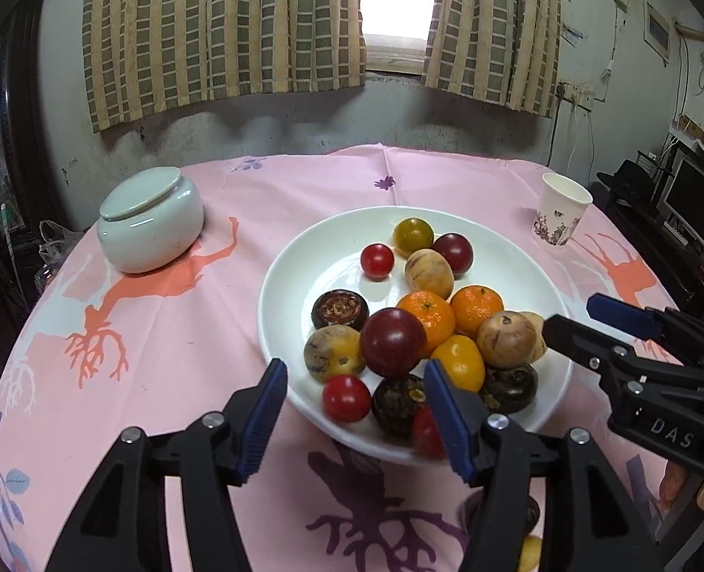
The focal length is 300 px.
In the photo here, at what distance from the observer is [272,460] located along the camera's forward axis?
15.5 cm

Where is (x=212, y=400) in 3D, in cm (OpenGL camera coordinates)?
(-9.9, -8.1, -18.0)

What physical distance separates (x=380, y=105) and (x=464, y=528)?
3.162 feet

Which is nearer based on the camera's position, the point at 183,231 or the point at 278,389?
the point at 278,389

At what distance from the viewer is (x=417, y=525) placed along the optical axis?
0.418ft

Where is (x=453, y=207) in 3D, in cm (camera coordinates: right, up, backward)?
(13.1, 10.3, -35.6)

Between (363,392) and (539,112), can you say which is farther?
(539,112)

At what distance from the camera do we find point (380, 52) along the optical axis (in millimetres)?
678

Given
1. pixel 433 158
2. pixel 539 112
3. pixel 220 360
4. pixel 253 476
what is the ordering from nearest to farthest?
pixel 253 476, pixel 220 360, pixel 433 158, pixel 539 112

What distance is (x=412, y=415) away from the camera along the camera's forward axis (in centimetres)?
15.2

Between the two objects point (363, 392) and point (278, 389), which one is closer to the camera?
point (278, 389)

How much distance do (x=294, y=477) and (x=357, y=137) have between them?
92.2cm

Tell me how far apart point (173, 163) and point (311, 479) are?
1047 mm

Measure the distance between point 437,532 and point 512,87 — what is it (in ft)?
3.018

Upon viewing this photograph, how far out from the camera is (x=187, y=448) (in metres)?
0.061

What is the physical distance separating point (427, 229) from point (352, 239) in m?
0.073

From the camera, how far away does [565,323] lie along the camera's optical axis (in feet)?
0.379

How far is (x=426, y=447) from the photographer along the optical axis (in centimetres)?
11.9

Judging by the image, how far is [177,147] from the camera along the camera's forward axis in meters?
0.783

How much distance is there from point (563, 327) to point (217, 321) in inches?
9.48

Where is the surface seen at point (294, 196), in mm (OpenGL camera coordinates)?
(-72, 111, -349)

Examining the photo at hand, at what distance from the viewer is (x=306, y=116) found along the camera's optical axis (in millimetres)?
792

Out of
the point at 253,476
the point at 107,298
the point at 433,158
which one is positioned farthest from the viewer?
the point at 433,158
